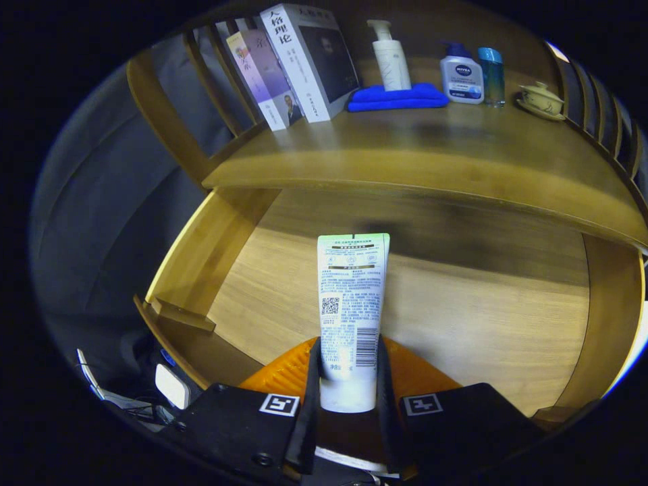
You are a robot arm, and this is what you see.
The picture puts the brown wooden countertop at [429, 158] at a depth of 0.147 m.
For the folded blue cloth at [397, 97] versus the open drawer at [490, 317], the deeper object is the folded blue cloth.
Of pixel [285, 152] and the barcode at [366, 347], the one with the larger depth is pixel [285, 152].
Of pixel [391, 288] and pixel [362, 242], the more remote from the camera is pixel [391, 288].
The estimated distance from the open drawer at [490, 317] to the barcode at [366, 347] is 0.153 m.
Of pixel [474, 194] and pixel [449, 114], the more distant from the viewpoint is pixel [449, 114].
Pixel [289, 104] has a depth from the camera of 0.265 m.
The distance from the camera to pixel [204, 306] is 0.278 m.
